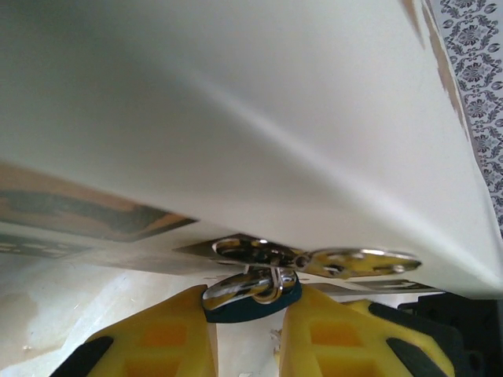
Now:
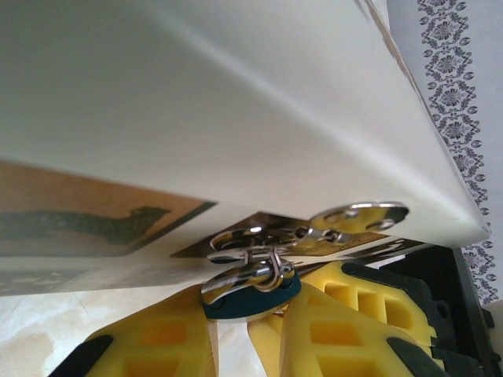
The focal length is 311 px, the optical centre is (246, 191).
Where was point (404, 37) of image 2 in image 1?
out of view
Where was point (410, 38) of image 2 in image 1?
out of view
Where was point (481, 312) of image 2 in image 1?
out of view
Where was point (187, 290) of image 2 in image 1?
on the gripper
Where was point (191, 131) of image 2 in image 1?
out of view
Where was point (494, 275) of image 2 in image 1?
out of view
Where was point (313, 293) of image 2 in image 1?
moved
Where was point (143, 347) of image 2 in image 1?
on the gripper
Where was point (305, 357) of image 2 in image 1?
on the gripper
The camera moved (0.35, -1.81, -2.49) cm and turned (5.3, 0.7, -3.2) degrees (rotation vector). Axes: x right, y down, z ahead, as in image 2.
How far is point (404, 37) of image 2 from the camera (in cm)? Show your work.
Match in image 1: out of view, so can't triangulate
Depth ≈ 58.7 cm
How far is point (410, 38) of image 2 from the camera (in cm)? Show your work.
Match in image 1: out of view, so can't triangulate
Depth ≈ 58.0 cm
